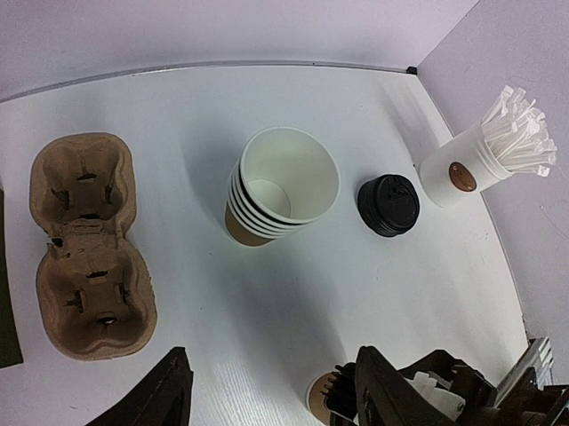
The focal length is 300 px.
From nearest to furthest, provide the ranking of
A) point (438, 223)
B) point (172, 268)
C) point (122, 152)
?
point (122, 152) < point (172, 268) < point (438, 223)

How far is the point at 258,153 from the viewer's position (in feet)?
0.901

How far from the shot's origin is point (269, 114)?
1.464 ft

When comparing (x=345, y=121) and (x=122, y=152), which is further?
(x=345, y=121)

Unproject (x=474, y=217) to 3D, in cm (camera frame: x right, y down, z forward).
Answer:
(40.1, 2.1, 52.1)

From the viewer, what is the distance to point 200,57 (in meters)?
0.452

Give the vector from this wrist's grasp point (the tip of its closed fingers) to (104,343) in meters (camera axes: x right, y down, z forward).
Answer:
(-0.145, 0.062, 0.117)

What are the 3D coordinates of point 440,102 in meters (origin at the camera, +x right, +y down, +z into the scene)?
(0.399, -0.255, 0.629)

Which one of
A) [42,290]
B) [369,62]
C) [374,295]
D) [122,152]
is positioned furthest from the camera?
[369,62]

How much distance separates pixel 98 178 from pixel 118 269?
10.0 centimetres

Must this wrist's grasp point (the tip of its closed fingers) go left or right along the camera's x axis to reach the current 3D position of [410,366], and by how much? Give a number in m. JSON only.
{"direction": "right", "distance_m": 0.115}

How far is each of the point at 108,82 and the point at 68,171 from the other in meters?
0.190

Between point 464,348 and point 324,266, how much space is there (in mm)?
304

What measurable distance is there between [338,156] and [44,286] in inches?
16.45

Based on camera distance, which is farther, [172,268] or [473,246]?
[473,246]

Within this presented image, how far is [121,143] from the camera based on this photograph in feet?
0.888

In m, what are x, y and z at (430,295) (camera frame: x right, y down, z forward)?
(0.243, 0.138, 0.419)

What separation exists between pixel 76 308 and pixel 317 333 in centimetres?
27.2

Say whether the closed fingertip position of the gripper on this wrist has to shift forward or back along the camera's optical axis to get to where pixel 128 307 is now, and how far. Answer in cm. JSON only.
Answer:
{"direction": "forward", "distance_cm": 15.9}

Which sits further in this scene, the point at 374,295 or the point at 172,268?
the point at 374,295

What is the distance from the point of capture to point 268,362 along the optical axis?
31.4cm

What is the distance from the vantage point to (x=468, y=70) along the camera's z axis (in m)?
0.542

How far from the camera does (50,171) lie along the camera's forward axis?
24.1cm

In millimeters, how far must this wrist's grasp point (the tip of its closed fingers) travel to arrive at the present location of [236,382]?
250

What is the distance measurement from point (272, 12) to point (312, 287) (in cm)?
41.4

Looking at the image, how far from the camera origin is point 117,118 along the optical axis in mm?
364

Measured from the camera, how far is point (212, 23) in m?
0.395
